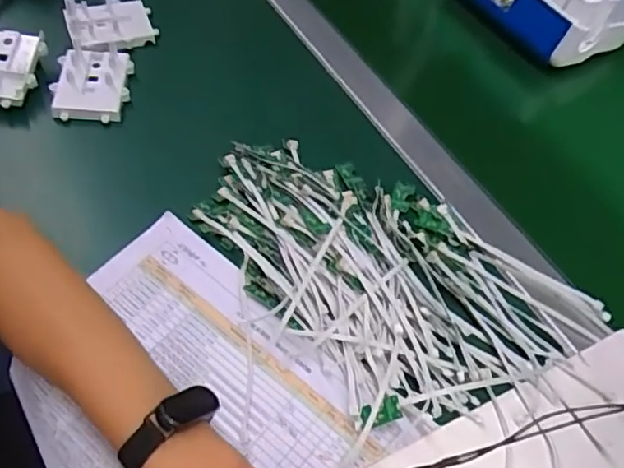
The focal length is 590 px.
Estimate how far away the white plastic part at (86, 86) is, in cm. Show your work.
Edge pixels: (49, 89), (129, 89)
True span ≈ 7.4 cm
Apparent span = 129 − 49 = 80 px
Depth = focal length × true span / apparent span = 590 × 7.4 / 80 = 54.6 cm
